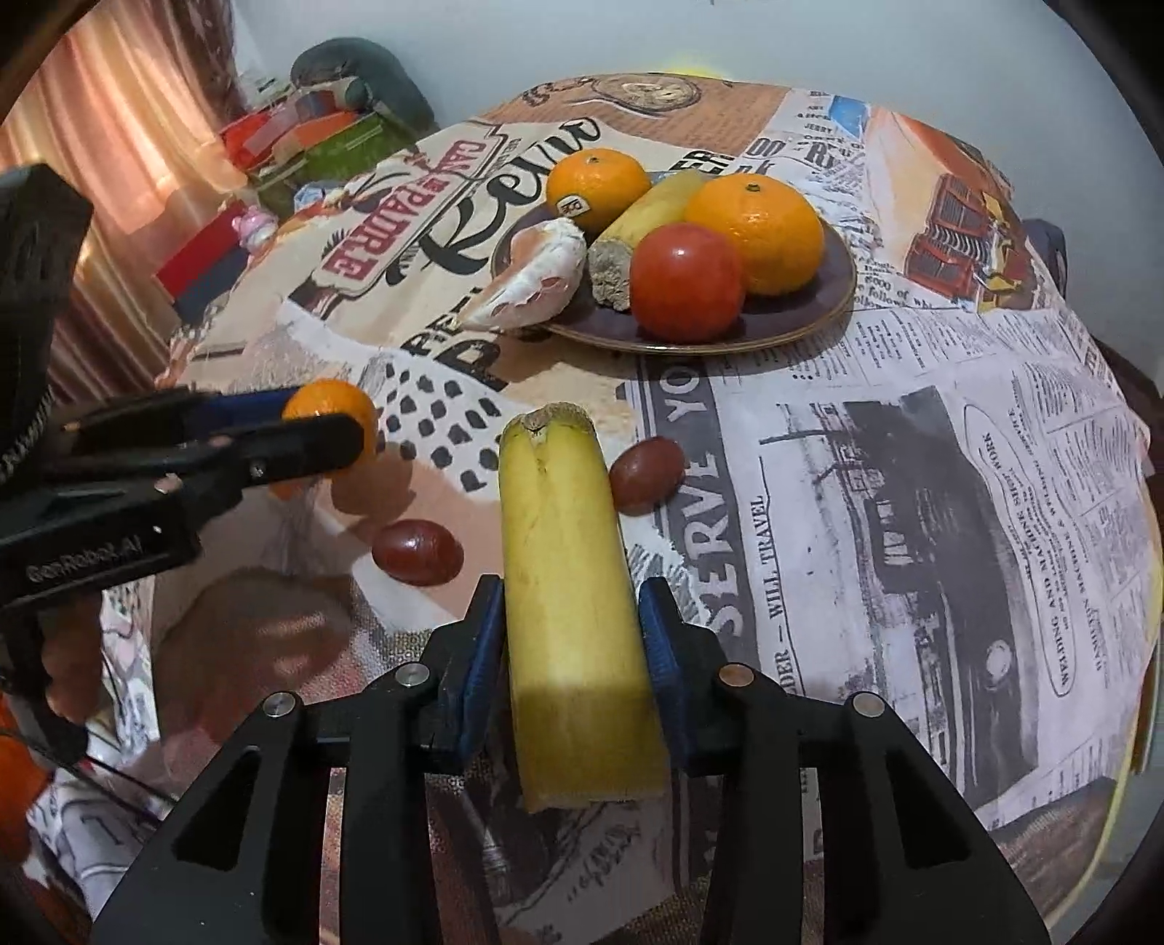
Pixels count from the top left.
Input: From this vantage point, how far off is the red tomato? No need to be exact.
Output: 6 inches
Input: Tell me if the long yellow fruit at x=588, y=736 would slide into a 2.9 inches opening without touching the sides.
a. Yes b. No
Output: a
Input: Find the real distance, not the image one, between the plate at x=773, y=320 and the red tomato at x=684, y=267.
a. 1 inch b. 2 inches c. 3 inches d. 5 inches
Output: b
